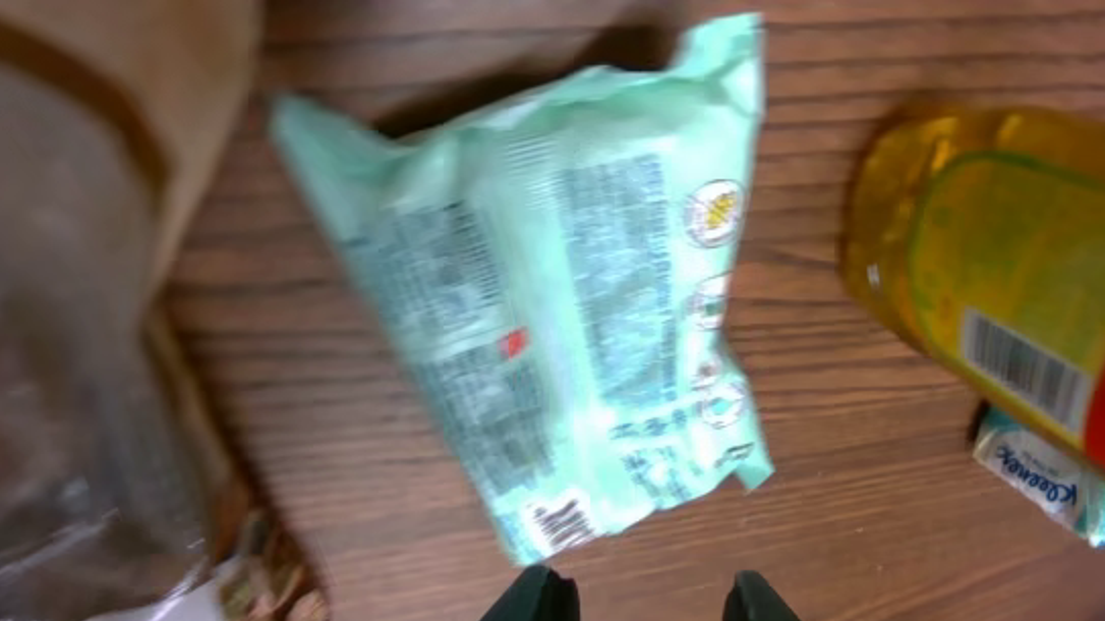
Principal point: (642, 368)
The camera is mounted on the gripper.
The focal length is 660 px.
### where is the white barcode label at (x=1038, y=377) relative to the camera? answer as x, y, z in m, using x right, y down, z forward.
(0.079, 0.002, 0.131)

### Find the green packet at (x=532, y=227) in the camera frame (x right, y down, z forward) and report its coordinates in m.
(-0.019, -0.025, 0.116)

